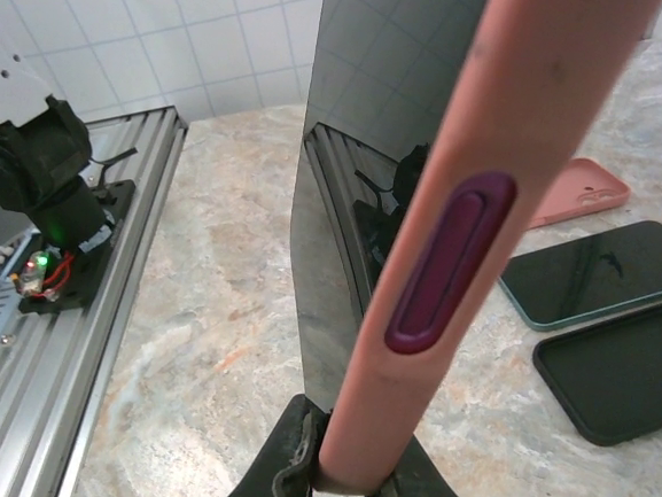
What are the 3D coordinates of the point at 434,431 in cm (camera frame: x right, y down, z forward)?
(6.5, 11.4, 27.8)

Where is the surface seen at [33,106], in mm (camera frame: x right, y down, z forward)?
(-249, -119, 374)

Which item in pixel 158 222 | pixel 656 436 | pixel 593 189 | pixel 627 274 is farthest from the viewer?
pixel 158 222

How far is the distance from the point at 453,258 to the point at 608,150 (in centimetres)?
51.2

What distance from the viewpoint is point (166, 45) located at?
0.65m

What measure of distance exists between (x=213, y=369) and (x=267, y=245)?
0.14 metres

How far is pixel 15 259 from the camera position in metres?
0.48

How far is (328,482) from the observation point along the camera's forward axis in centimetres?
7.0

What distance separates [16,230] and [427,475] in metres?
0.61

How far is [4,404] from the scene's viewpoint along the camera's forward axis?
34.5cm

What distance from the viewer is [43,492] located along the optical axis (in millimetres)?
287

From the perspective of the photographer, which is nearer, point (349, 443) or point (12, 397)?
point (349, 443)

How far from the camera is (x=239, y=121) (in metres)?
0.65

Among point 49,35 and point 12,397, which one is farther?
point 49,35

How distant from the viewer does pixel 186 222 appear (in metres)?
0.48

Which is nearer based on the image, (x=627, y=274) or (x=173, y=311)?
(x=627, y=274)

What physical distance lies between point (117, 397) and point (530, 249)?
349 millimetres

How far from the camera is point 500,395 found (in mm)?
289

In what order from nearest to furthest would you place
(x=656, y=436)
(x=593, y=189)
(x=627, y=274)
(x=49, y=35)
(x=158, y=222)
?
1. (x=656, y=436)
2. (x=627, y=274)
3. (x=593, y=189)
4. (x=158, y=222)
5. (x=49, y=35)

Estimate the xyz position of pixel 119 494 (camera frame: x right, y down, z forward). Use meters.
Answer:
(-0.133, 0.155, 0.279)

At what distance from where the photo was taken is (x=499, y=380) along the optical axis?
0.30 m

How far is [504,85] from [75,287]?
464mm

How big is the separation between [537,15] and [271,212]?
444 mm
